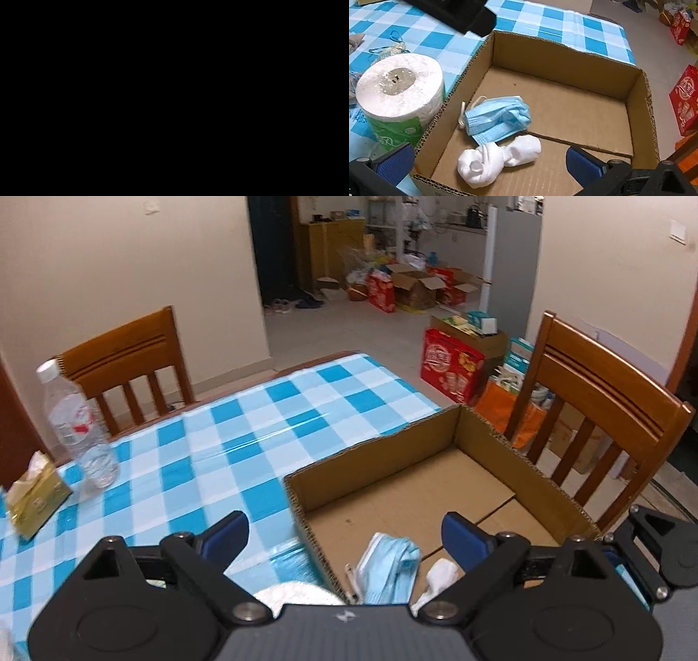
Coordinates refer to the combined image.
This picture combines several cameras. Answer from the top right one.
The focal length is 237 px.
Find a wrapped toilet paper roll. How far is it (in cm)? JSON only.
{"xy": [401, 96], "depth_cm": 22.3}
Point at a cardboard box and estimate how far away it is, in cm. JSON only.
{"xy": [639, 115], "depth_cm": 28.8}
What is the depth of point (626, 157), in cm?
27.3
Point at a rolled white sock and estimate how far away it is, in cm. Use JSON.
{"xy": [496, 158], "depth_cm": 24.1}
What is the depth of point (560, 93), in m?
0.36
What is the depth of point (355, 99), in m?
0.32
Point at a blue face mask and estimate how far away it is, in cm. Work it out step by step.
Location: (498, 117)
Edge pixels: (466, 132), (527, 105)
Span in pixels = sqrt((527 - 466)^2 + (132 - 105)^2) = 67 px
Physical span ≈ 8.0 cm
Distance from the camera = focal length * physical span / span in pixels = 237 * 8.0 / 67 = 28.3 cm
